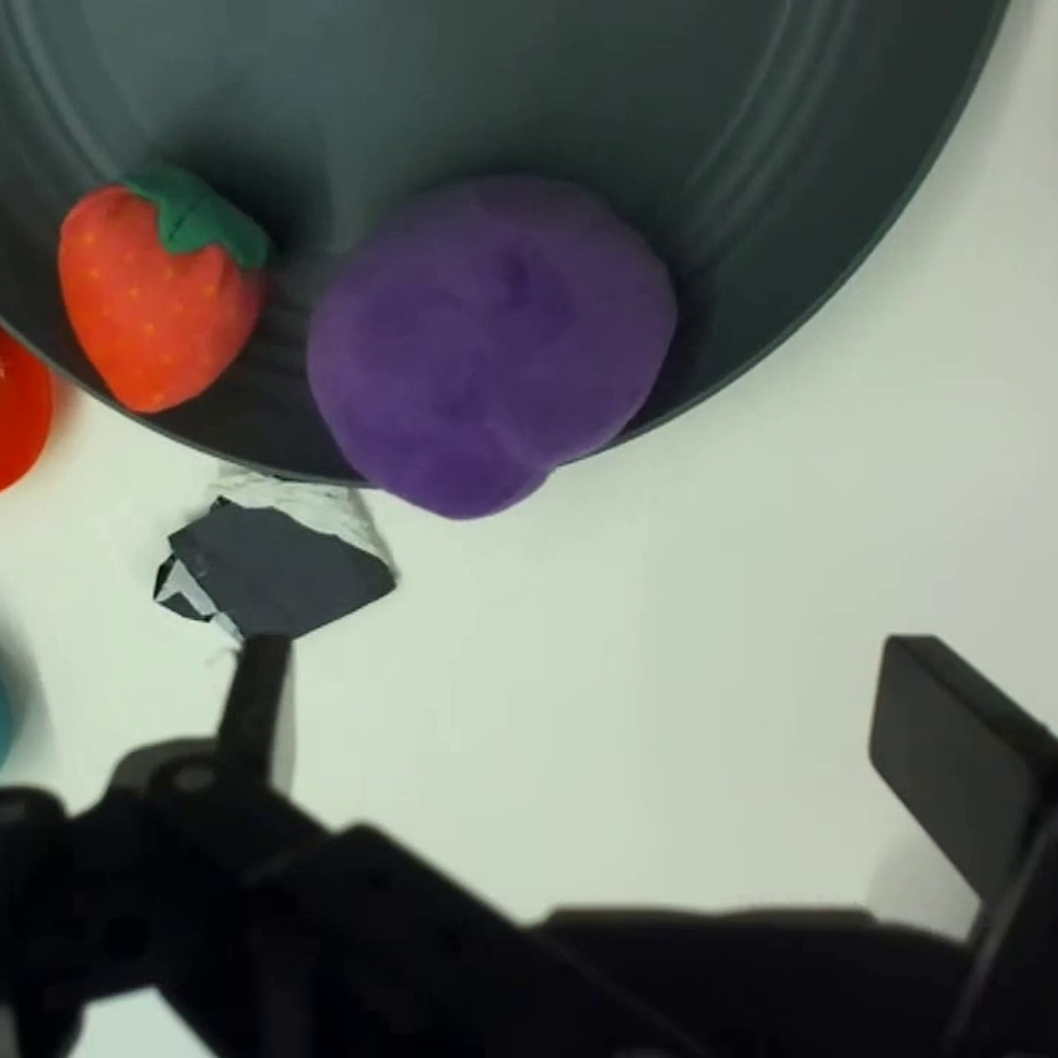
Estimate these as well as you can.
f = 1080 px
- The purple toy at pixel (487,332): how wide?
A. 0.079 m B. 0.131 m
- A
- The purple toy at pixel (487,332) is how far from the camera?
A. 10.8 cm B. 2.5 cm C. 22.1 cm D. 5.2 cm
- C
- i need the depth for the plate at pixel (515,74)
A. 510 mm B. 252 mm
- B
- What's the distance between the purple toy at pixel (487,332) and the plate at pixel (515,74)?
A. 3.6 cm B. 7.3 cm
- B
